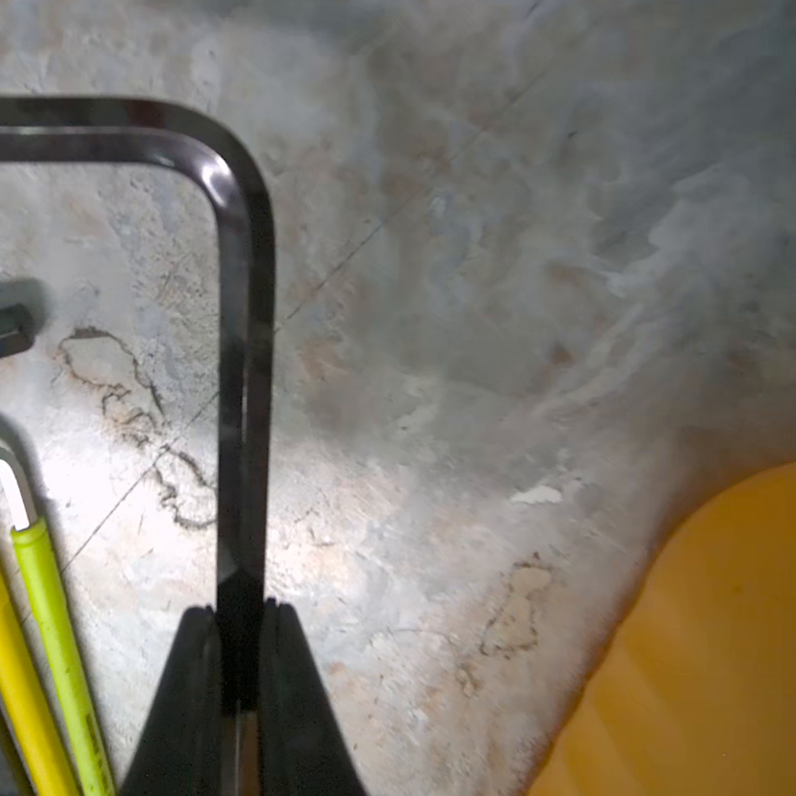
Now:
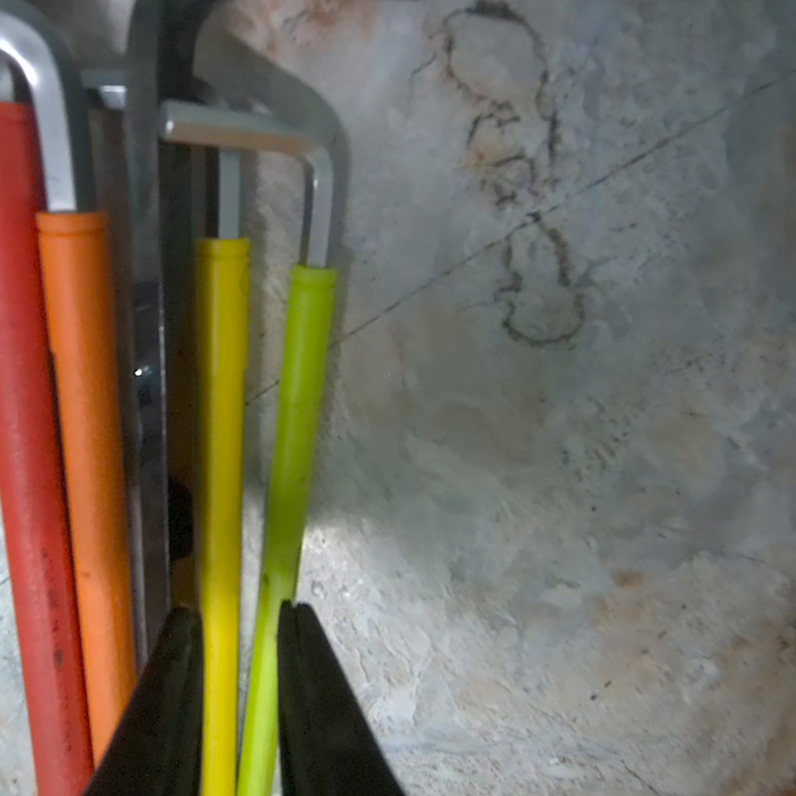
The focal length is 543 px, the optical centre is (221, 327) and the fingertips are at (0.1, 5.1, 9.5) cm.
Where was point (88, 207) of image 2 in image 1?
out of view
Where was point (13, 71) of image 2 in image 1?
out of view
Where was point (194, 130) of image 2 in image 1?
out of view
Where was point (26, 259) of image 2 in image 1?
out of view
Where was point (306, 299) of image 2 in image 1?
[28, 552]
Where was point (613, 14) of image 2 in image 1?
[162, 315]
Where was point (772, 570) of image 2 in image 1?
[429, 633]
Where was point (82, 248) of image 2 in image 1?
out of view
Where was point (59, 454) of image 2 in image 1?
out of view
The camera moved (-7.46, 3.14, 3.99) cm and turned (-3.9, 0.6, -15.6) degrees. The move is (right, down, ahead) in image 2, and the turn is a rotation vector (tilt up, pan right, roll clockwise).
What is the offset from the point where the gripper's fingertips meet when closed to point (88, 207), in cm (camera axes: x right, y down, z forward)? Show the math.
Same point in image 1: out of view, so can't triangulate
Depth ≈ 8.9 cm
Right of the camera ≈ -2.2 cm
Down from the camera ≈ -1.8 cm
From the fingertips = (right, down, depth) − fingertips = (-2.2, -1.8, 8.9) − (0.1, 5.1, 9.5) = (-2.3, -6.9, -0.6) cm
Between the fingers? no
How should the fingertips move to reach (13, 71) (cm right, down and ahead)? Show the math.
Same point in image 1: out of view, so can't triangulate
Depth ≈ 8.6 cm
Right of the camera ≈ -3.3 cm
Down from the camera ≈ -3.8 cm
From the fingertips = (right, down, depth) − fingertips = (-3.3, -3.8, 8.6) − (0.1, 5.1, 9.5) = (-3.4, -8.9, -0.9) cm
Between the fingers? no
